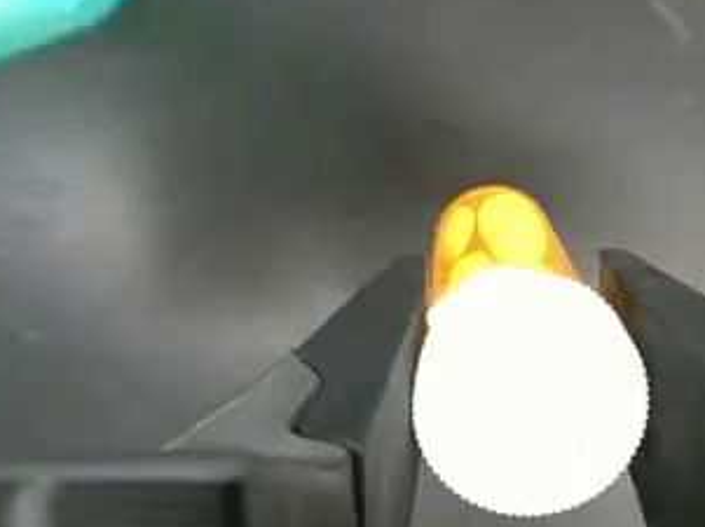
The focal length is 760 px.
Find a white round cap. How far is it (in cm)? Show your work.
Location: (530, 389)
Edges: (511, 515), (551, 274)
Apparent size = √((551 - 511)² + (515 - 274)²) = 244 px
Actual size ≈ 2.8 cm
Distance = focal length × actual size / apparent size = 760 × 2.8 / 244 = 8.7 cm
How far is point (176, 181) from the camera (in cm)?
17.8
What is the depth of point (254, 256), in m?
0.18
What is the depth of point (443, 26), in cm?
18.2
